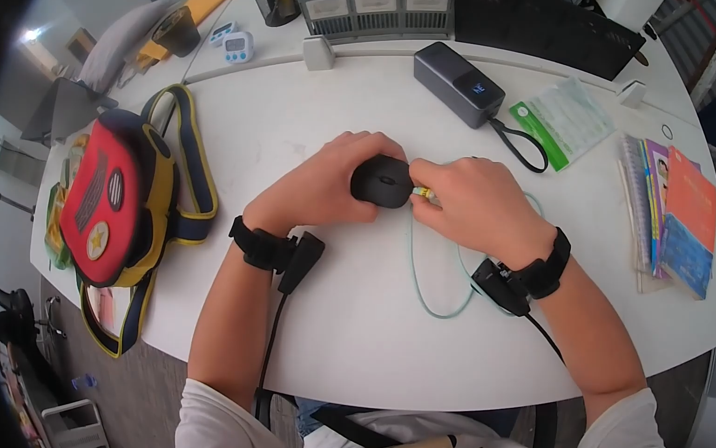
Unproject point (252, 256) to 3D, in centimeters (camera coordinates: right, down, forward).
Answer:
(-10.3, 3.1, 26.2)

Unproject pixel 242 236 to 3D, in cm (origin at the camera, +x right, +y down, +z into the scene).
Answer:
(-11.6, 1.2, 27.0)

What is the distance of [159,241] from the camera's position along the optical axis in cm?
33.3

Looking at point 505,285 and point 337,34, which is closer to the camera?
point 505,285

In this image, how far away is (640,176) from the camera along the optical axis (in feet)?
0.857

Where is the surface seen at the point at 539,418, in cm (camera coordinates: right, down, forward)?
(31.9, 37.0, 35.8)

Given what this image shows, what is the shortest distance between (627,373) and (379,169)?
14.70 inches

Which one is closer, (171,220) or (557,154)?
(557,154)

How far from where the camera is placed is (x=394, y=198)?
303 mm

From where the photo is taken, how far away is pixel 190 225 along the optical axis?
0.363 meters

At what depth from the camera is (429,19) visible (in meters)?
0.362

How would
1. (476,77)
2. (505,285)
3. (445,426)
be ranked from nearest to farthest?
(505,285)
(476,77)
(445,426)

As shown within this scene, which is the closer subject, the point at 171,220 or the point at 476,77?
the point at 476,77

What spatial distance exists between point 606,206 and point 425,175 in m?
0.286

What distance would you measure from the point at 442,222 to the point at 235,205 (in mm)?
277

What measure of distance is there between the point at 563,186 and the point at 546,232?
6.21 inches

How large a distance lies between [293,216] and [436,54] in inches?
11.14

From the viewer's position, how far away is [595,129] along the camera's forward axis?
31.0cm

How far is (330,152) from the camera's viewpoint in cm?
28.6

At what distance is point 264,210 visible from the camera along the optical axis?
27.2 centimetres

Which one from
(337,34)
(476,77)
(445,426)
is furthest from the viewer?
(337,34)

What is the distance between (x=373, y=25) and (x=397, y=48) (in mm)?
57

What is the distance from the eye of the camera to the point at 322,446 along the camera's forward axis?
386 millimetres
